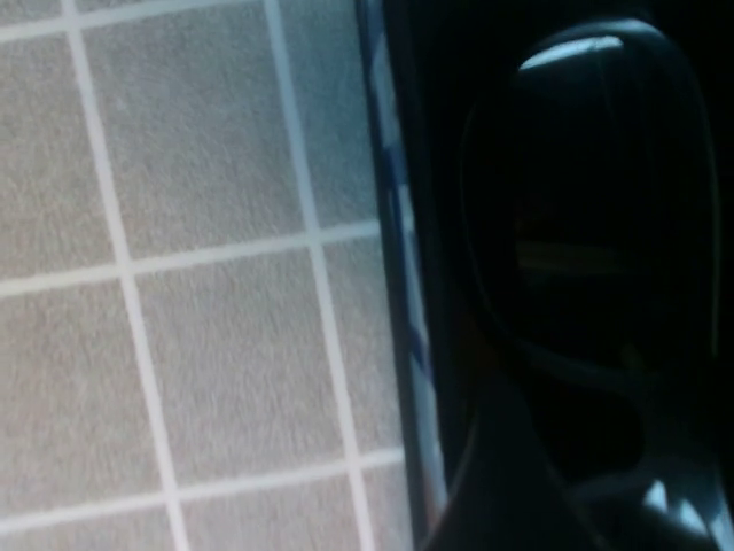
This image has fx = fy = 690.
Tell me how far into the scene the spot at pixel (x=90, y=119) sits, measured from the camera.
155 millimeters
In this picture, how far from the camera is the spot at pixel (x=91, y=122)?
155 millimeters
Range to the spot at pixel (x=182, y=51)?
154 millimeters
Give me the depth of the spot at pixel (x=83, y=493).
162 millimeters
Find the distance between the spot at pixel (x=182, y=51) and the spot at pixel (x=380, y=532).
119 millimeters
